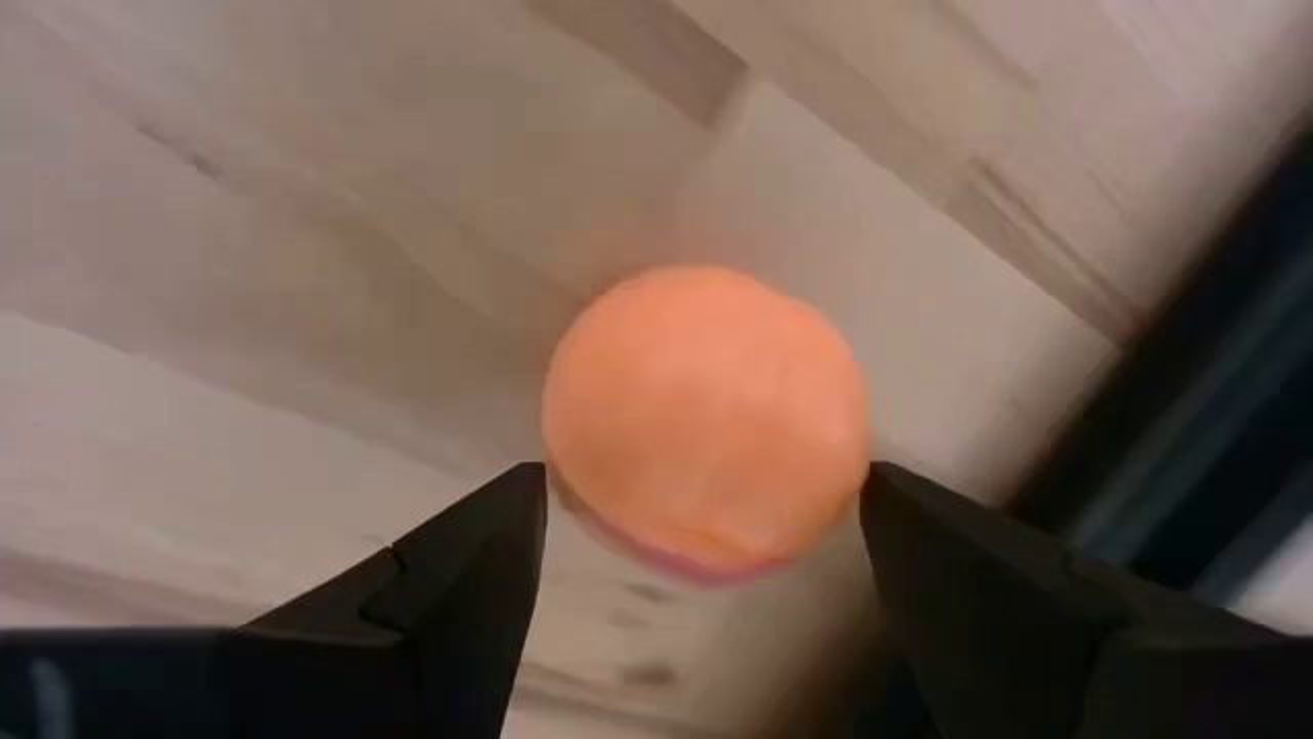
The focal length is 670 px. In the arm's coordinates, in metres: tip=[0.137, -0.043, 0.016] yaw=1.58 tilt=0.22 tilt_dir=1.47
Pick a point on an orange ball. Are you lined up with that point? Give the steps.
Orange ball: pixel (708, 417)
Spot straight below the gripper: (716, 489)
Gap right in the image ≈ -0.008 m
Gap up in the image ≈ 0.023 m
Image right, in the arm's axes = (cos(yaw), sin(yaw)) = (cos(1.58), sin(1.58)) = (-0.009, 1.000)
Image up, in the arm's axes = (-sin(yaw), cos(yaw)) = (-1.000, -0.009)
Move = gap right × image right + gap up × image up = -0.008 × (-0.009, 1.000) + 0.023 × (-1.000, -0.009) = (-0.023, -0.008) m
Goal = tip + move = (0.137, -0.043) + (-0.023, -0.008) = (0.114, -0.051) m
Distance to move = √((-0.023)² + (-0.008)²) = 0.024 m
Lined up (within 0.02 m)? 0.024 ≥ 0.02, so no
